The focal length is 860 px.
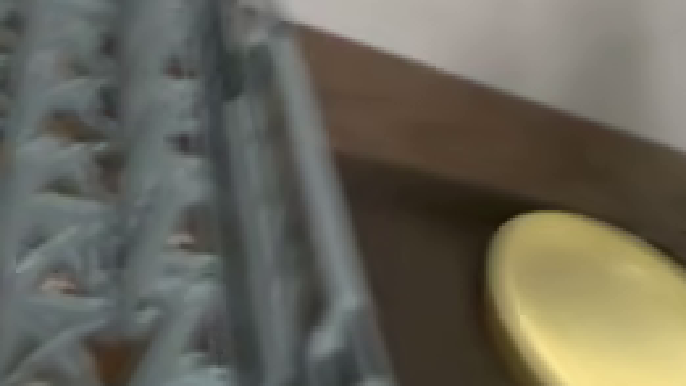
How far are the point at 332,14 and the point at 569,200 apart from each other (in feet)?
0.713

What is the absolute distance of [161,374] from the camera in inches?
13.05

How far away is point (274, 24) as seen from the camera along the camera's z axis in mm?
406

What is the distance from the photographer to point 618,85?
0.723 meters

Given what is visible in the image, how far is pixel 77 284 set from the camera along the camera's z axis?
354 millimetres

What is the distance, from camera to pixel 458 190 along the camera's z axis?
564 millimetres

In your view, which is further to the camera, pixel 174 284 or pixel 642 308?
pixel 642 308

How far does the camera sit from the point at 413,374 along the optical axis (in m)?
0.425

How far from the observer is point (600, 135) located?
726mm

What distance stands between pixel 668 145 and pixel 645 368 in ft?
1.058

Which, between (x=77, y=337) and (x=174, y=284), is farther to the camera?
(x=174, y=284)

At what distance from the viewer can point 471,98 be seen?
674 millimetres

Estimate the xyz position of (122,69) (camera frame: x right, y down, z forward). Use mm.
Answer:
(-120, -67, 452)

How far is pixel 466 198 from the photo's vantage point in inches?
22.12

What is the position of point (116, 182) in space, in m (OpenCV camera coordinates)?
(-0.108, -0.005, 0.402)

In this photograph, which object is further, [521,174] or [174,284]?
[521,174]

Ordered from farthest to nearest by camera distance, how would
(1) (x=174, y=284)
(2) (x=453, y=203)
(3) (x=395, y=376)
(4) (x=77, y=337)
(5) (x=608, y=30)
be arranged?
(5) (x=608, y=30) → (2) (x=453, y=203) → (3) (x=395, y=376) → (1) (x=174, y=284) → (4) (x=77, y=337)

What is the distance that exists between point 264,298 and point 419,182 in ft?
0.761

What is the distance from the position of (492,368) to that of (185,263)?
0.570 feet

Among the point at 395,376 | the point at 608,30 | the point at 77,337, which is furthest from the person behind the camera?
the point at 608,30

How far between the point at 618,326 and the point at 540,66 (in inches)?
9.72

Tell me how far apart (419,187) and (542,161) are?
14.5 cm

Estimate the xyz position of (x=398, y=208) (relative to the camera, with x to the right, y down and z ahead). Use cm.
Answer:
(3.2, 0.8, 51.8)
